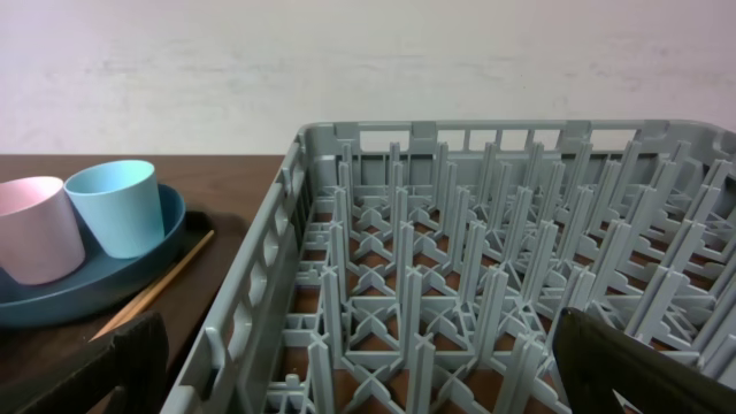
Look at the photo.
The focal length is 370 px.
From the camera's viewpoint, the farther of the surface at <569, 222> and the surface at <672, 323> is the surface at <569, 222>.
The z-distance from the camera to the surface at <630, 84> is 54.1 centimetres.
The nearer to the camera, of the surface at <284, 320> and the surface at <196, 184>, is the surface at <284, 320>.
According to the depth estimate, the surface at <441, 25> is 52.1 centimetres from the camera.
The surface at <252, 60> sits 55.5 centimetres from the camera.
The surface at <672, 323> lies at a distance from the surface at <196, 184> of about 55.7 centimetres.
